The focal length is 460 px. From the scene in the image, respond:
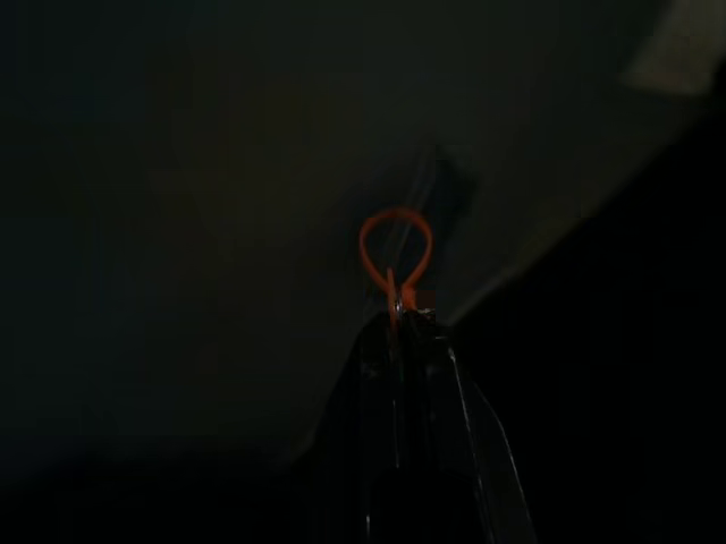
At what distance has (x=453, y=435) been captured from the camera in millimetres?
70

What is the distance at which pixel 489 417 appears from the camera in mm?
74

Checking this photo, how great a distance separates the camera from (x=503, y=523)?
6.1 centimetres

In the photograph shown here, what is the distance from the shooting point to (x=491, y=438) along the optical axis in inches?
2.79

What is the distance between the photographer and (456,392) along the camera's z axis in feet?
0.251

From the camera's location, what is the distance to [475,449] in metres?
0.069

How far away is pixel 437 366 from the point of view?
0.081m

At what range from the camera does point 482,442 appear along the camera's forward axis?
0.070 m

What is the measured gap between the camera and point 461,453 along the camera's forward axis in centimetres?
6.8
